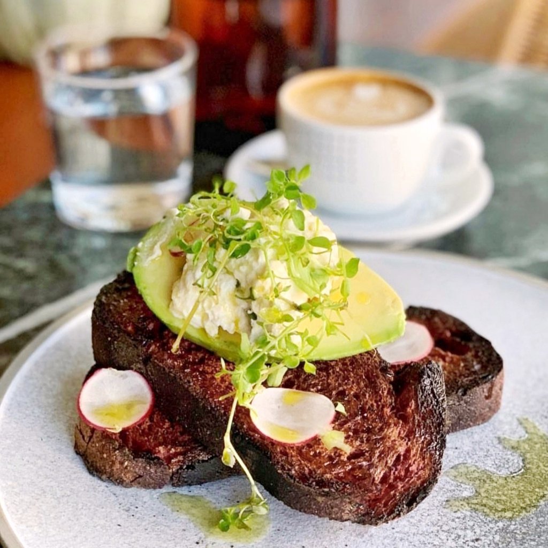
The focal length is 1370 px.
Does a 43 mm opening suffice to grasp the avocado wedge across its width?
(A) Yes
(B) No
Answer: B
Could you tell me whether the white ceramic cup at pixel (372, 150) would fit into a gap 300 mm wide?
(A) No
(B) Yes
Answer: B
I'd like the distance from the camera to the white saucer at pixel (375, 228).
(A) 735 mm
(B) 417 mm
Answer: A
Length of the avocado wedge (longest side)?
(A) 188 mm
(B) 338 mm
(C) 104 mm
Answer: C
Looking at this picture, how long is the white saucer at pixel (375, 228)?
(A) 140 mm
(B) 273 mm
Answer: A
Of the avocado wedge and the white ceramic cup at pixel (372, 150), which has the smaller depth?
(A) the avocado wedge
(B) the white ceramic cup
Answer: A
